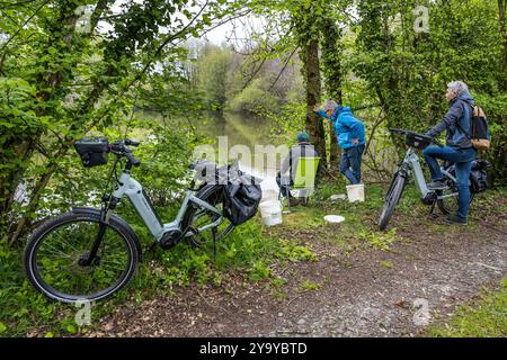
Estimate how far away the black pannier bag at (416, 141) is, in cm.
472.7
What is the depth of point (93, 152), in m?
2.855
